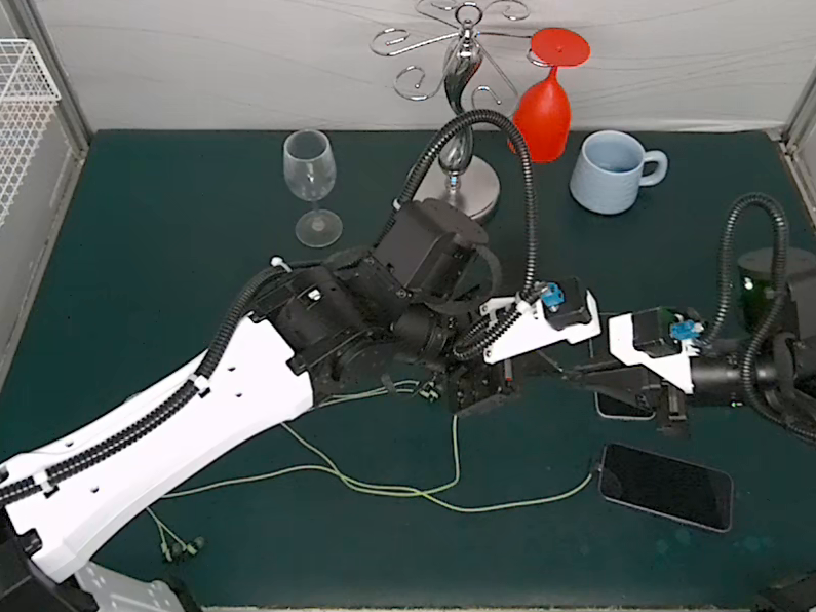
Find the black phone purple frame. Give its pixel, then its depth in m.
(622, 477), 0.882 m
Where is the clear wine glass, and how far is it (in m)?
(308, 157), 0.990 m
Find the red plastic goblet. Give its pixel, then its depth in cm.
(542, 113), 98.6 cm
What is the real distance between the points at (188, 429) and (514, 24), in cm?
70.0
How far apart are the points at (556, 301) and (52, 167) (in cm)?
96.1
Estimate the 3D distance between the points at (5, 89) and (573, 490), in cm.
73.9
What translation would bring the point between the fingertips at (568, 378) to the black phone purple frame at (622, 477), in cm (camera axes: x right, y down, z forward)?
10.4, 16.2, 19.6
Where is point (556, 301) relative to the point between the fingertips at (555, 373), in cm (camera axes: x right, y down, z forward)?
-2.1, -7.9, -11.3
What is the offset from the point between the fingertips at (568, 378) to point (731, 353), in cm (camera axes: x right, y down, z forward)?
12.1, -3.6, -6.7
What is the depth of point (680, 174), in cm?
116.1
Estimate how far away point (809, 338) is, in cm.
57.0
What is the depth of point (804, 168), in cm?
126.7
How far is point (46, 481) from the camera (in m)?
0.42
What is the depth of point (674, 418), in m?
0.61
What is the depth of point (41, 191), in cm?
119.6
